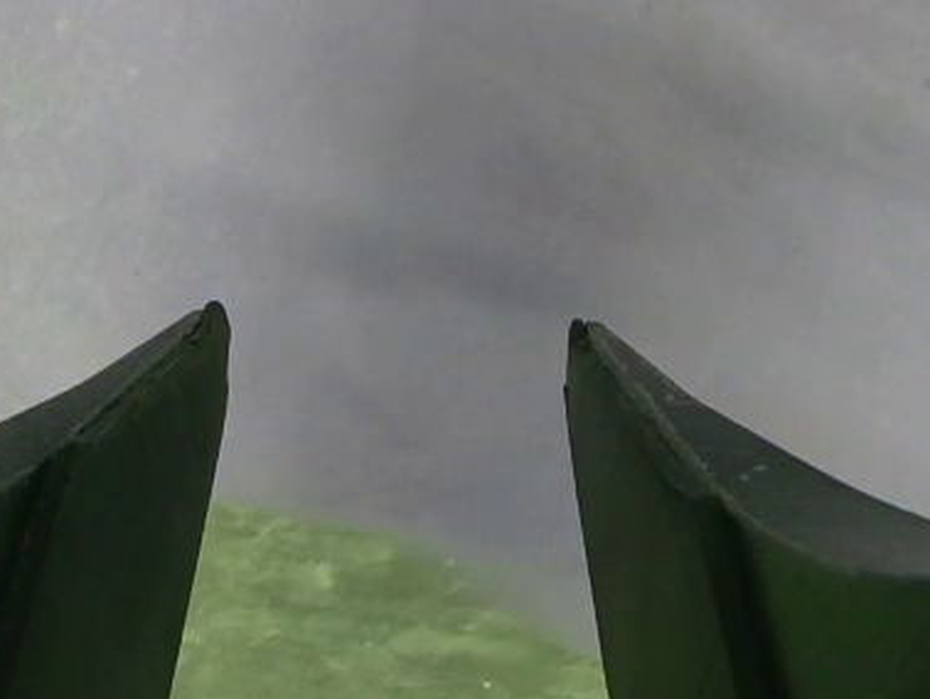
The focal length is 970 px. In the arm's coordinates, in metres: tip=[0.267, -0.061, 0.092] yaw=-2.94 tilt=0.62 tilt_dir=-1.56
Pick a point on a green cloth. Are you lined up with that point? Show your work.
Green cloth: at (348, 673)
Spot straight below the gripper: (365, 204)
Offset right in the image ≈ -0.006 m
Offset up in the image ≈ -0.136 m
Image right, in the arm's axes = (cos(yaw), sin(yaw)) = (cos(-2.94), sin(-2.94)) = (-0.980, -0.200)
Image up, in the arm's axes = (-sin(yaw), cos(yaw)) = (0.200, -0.980)
Move = offset right × image right + offset up × image up = -0.006 × (-0.980, -0.200) + (-0.136) × (0.200, -0.980) = (-0.021, 0.134) m
Target = tip + move = (0.267, -0.061) + (-0.021, 0.134) = (0.246, 0.073) m
Length of the move = √((-0.021)² + 0.134²) = 0.136 m
Lined up (within 0.02 m)? 0.136 ≥ 0.02, so no
